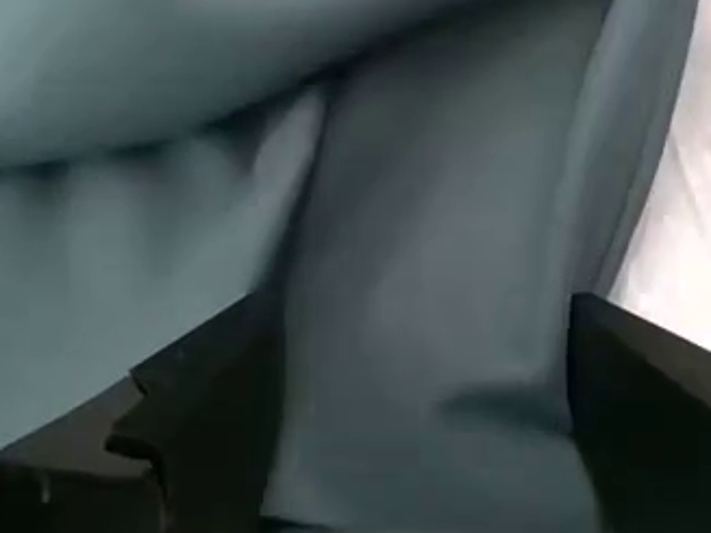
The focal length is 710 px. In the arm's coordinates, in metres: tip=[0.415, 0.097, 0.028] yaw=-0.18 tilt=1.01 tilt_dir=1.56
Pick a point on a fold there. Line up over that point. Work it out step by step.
Fold there: at (438, 242)
Where the gripper would land: (430, 342)
Gap right in the image ≈ 0.002 m
Gap up in the image ≈ 0.017 m
Image right, in the arm's axes = (cos(yaw), sin(yaw)) = (cos(-0.18), sin(-0.18)) = (0.984, -0.179)
Image up, in the arm's axes = (-sin(yaw), cos(yaw)) = (0.179, 0.984)
Move = gap right * image right + gap up * image up = 0.002 * (0.984, -0.179) + 0.017 * (0.179, 0.984) = (0.005, 0.016) m
Target = tip + move = (0.415, 0.097) + (0.005, 0.016) = (0.420, 0.113) m
Length of the move = sqrt(0.005^2 + 0.016^2) = 0.017 m
Lined up already (within 0.02 m)? 0.017 < 0.02, so yes
